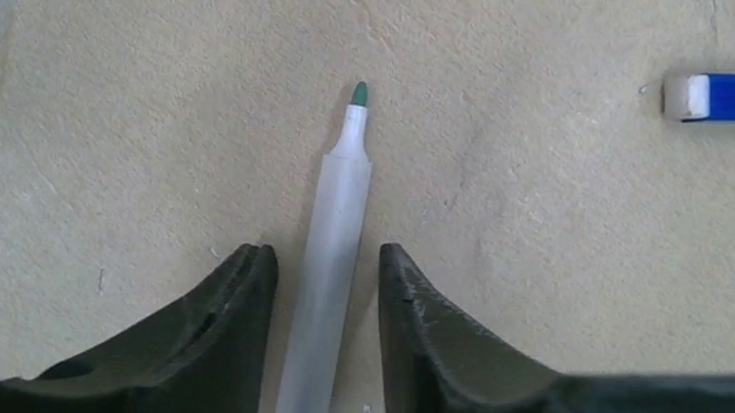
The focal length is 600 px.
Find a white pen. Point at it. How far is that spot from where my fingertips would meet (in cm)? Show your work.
Where the fingertips would meet: at (325, 255), depth ≈ 14.8 cm
White pen: at (344, 176), depth ≈ 15.1 cm
Forward = object depth − fingertip depth = 15.1 − 14.8 = 0.3 cm
Right of the fingertips ≈ 0.5 cm
Down from the fingertips ≈ -1.9 cm
Distance = √(forward² + right² + down²) = √(0.3² + 0.5² + (-1.9)²) = 2.0 cm
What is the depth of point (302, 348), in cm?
14.8
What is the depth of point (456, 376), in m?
0.07
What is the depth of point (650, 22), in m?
0.17
